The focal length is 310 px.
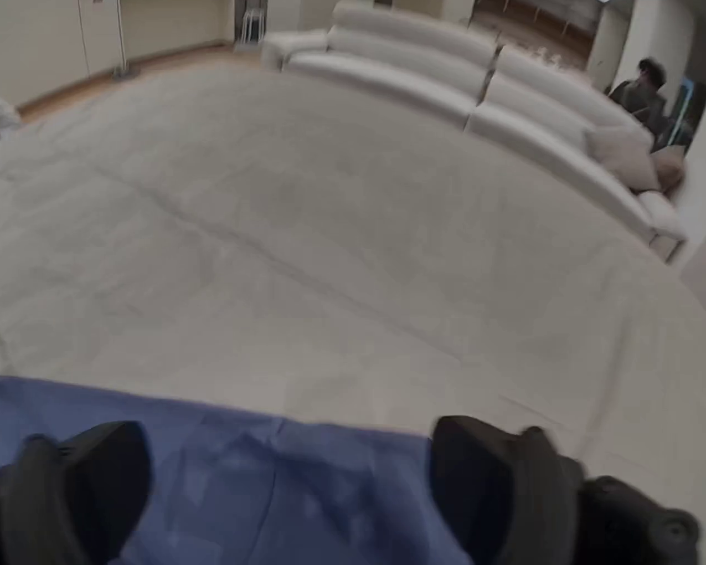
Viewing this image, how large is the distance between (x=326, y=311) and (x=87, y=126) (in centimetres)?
55.0

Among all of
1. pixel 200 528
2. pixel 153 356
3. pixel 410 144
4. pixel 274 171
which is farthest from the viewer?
pixel 410 144

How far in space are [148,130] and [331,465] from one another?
1.640ft

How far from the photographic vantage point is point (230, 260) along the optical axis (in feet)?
0.790

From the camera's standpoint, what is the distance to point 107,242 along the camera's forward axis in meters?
0.221

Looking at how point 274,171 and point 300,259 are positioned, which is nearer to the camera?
point 300,259

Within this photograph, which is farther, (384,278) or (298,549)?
(384,278)

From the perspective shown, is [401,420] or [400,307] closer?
[401,420]

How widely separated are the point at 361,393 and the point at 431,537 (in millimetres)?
100

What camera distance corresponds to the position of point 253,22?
139.79 inches

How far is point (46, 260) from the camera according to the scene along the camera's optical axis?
0.625ft

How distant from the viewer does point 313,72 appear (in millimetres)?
1574

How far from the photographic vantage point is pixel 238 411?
16.4cm

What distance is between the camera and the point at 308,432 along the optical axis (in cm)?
16.6

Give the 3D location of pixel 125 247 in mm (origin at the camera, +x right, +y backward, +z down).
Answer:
(-196, -223, -32)

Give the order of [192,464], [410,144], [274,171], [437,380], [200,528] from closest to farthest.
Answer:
[200,528], [192,464], [437,380], [274,171], [410,144]

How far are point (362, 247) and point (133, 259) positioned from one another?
0.662 ft

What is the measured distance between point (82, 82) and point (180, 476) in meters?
3.366

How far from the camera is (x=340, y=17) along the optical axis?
1.750m

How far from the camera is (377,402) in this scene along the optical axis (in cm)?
19.4

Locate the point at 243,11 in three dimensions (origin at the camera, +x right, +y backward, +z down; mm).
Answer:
(-1463, -3573, -4330)

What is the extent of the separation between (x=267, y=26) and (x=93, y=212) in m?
5.128

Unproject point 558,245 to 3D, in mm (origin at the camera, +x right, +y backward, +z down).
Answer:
(293, -390, -51)
